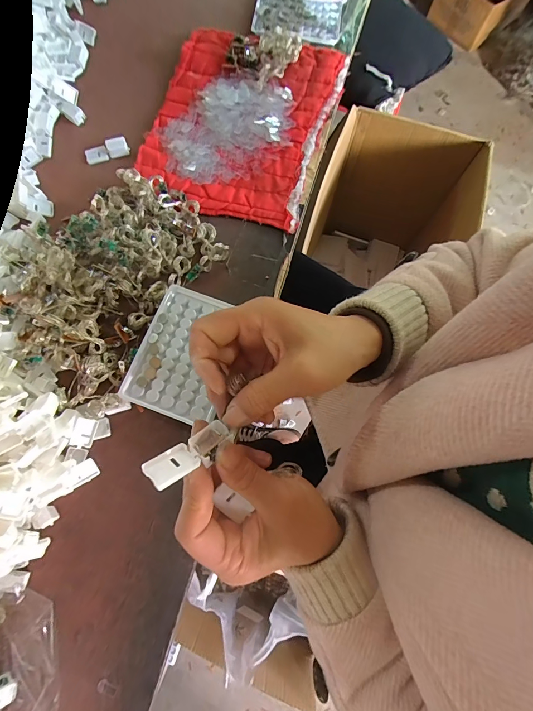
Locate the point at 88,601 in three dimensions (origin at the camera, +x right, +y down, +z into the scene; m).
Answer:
(-0.165, 0.228, 0.306)

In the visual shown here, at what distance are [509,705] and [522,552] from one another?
0.07 meters

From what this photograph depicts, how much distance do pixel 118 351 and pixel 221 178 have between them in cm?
25.2

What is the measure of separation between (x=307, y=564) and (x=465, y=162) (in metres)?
0.95

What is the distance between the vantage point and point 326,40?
0.50m

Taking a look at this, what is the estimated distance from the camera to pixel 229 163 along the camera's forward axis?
42.7 centimetres

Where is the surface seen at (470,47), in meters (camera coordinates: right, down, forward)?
(0.971, -1.464, 1.567)

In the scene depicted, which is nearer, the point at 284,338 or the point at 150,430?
the point at 284,338

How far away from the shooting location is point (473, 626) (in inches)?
6.71

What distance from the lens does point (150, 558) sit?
0.31 m

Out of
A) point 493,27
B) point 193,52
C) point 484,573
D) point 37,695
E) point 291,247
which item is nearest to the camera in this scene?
point 484,573

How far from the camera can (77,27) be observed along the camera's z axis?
0.47 meters

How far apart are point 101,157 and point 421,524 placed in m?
0.53

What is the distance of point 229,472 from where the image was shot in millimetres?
197

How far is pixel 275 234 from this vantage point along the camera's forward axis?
0.41 metres

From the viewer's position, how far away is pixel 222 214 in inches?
16.10

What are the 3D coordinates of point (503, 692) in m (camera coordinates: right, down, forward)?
(0.111, 0.158, 0.155)

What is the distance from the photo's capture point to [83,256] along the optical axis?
0.36 m

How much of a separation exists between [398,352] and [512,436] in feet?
0.30

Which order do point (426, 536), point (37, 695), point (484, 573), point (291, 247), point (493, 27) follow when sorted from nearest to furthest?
point (484, 573) → point (426, 536) → point (37, 695) → point (291, 247) → point (493, 27)

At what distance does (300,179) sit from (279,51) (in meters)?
0.18

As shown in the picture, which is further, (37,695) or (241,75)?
(241,75)

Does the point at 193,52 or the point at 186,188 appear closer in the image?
the point at 186,188
